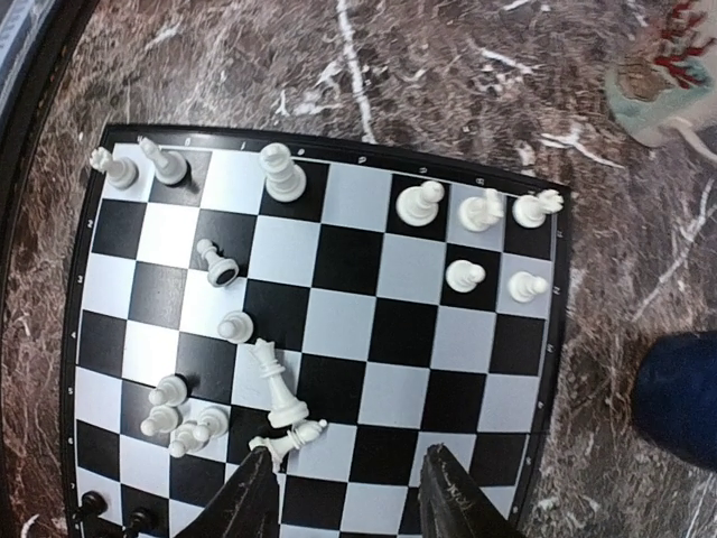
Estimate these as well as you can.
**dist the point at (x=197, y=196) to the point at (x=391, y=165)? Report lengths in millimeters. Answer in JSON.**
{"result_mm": 101}

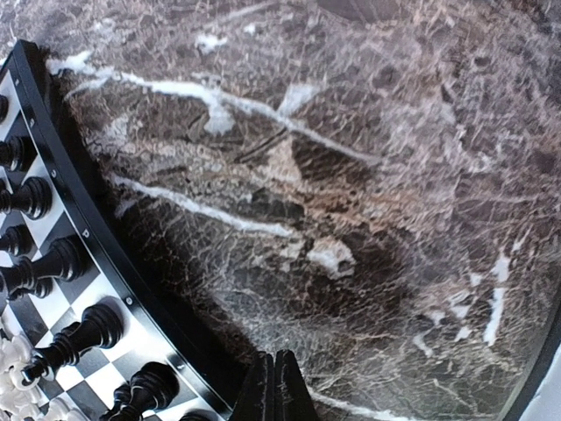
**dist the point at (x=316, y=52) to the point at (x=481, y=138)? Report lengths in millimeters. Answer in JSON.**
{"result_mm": 66}

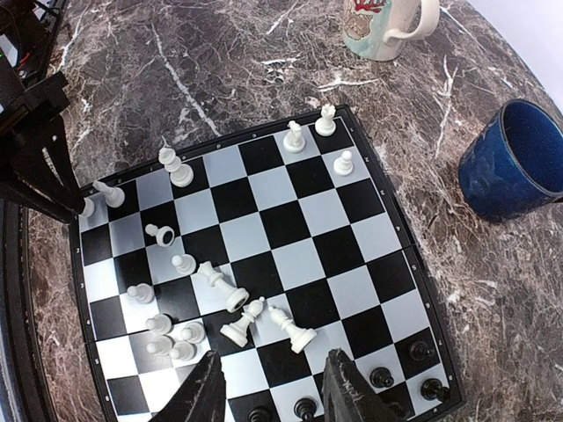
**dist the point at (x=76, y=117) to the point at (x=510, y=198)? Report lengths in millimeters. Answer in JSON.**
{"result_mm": 447}

